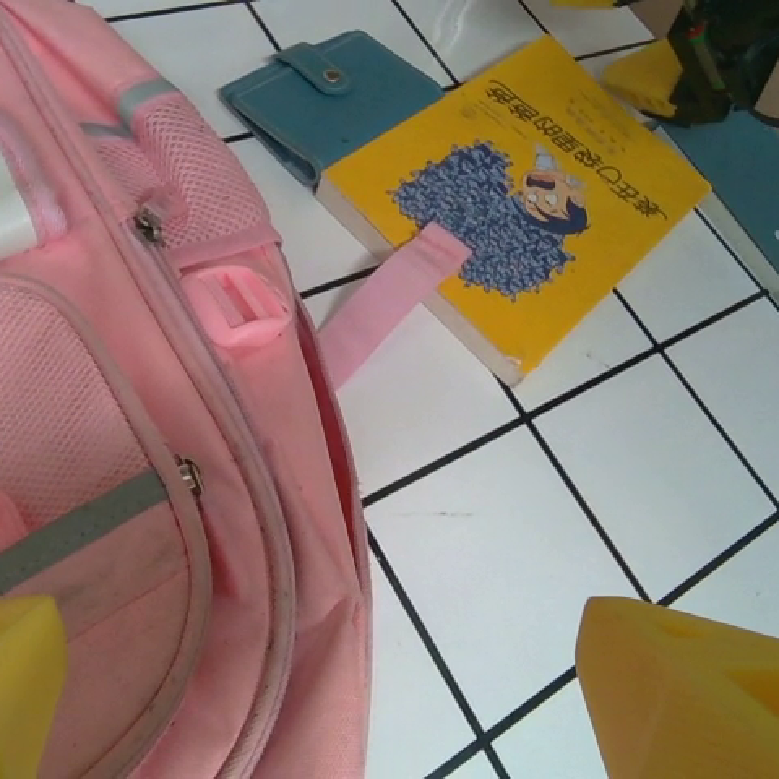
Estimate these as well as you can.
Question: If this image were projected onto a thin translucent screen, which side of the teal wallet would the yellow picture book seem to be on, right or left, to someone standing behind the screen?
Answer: left

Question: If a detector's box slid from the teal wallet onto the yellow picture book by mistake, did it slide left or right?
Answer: right

